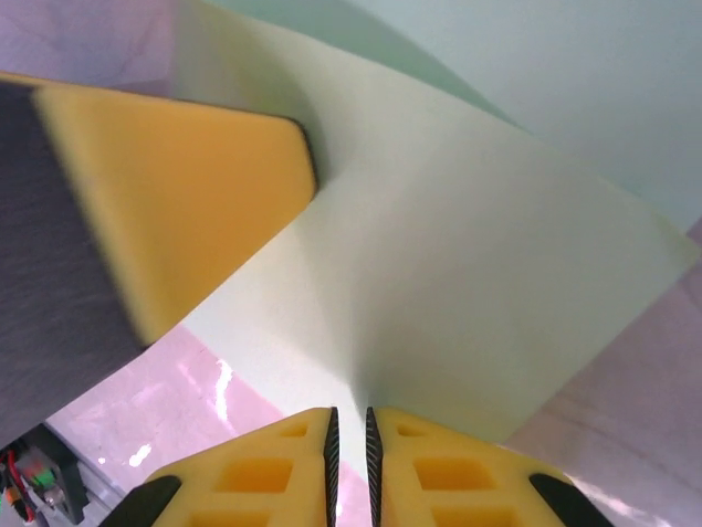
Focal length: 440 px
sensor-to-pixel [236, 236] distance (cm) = 7
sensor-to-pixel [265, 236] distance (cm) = 7
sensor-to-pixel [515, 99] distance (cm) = 6
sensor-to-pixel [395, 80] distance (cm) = 7
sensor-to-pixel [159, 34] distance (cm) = 9
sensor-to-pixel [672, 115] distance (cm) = 5
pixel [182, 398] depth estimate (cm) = 15
